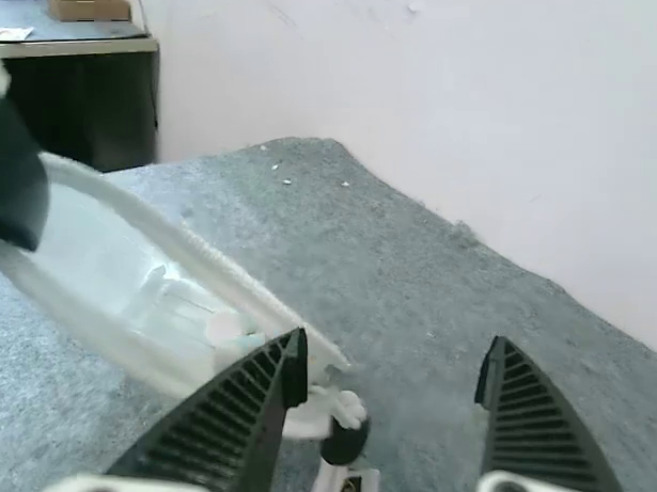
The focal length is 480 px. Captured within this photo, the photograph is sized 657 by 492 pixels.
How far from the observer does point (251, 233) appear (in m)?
0.46

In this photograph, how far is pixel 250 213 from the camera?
0.48 metres

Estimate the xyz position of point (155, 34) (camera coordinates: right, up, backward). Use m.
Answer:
(-0.366, 0.449, -1.037)

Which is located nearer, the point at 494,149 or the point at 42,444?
the point at 42,444

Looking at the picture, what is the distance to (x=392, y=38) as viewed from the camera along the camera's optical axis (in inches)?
20.16

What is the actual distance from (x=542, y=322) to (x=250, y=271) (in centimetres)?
24.3

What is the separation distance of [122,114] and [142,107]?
0.153 feet

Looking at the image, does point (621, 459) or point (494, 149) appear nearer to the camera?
point (621, 459)

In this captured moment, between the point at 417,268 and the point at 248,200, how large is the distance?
0.19m

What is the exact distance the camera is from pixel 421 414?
0.993 feet

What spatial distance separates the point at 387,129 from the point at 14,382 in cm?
42.1

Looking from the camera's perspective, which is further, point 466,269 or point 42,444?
point 466,269

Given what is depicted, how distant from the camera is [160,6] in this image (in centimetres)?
98.1

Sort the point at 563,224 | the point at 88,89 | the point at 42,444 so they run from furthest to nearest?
the point at 88,89 → the point at 563,224 → the point at 42,444

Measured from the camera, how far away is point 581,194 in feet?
1.28

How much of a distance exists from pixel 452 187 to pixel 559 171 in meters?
0.12

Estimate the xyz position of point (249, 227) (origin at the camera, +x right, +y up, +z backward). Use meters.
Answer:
(-0.075, 0.017, -0.461)

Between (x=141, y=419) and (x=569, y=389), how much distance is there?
0.28 metres

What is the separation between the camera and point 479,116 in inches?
17.69

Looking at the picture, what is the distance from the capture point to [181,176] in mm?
531

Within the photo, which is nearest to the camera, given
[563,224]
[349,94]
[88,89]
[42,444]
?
[42,444]

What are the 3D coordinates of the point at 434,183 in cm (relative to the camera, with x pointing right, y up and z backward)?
(11.3, 6.8, -51.3)

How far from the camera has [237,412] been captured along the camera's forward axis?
0.313 feet
